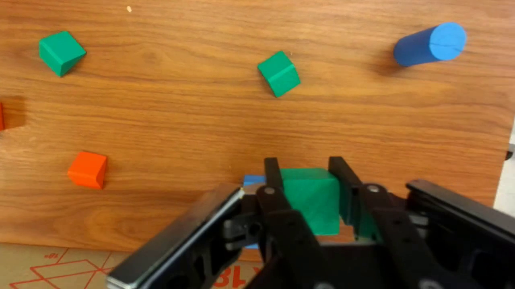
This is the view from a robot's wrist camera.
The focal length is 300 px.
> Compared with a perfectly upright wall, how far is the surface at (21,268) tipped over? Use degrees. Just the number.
14
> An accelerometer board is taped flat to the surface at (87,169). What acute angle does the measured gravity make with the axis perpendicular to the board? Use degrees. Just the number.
39
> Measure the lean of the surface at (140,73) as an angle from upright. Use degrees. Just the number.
90
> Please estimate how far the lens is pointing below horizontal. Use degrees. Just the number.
79
